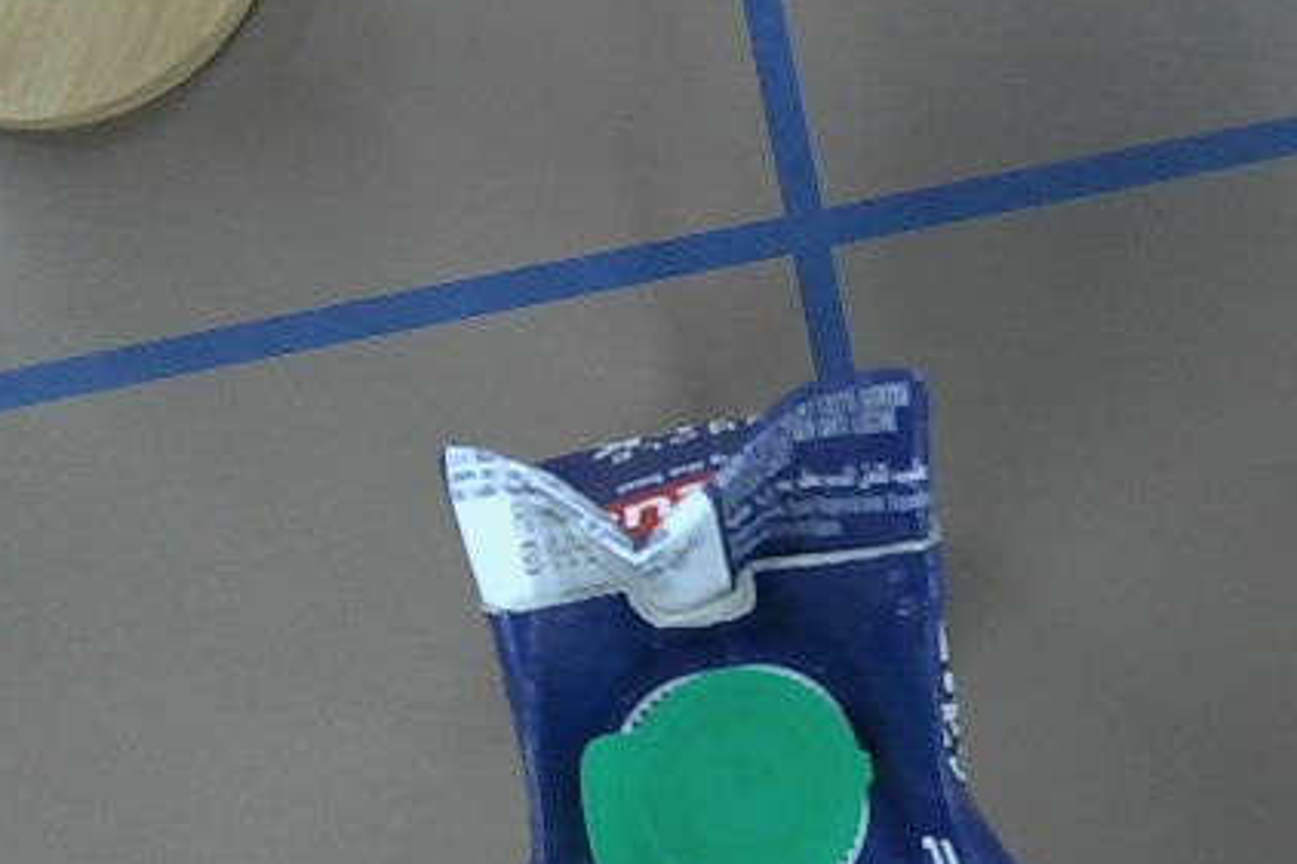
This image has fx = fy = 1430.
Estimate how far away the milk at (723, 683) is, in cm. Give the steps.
Actual size ≈ 5.4 cm
Edge pixels: (516, 721), (946, 643)
Size in the image = √((946 − 516)² + (721 − 643)²) = 437 px
Distance from the camera = focal length × actual size ÷ size in the image = 1430 × 5.4 ÷ 437 = 17.7 cm
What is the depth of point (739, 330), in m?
0.371
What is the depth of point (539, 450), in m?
0.371
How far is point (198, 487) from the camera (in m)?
0.371
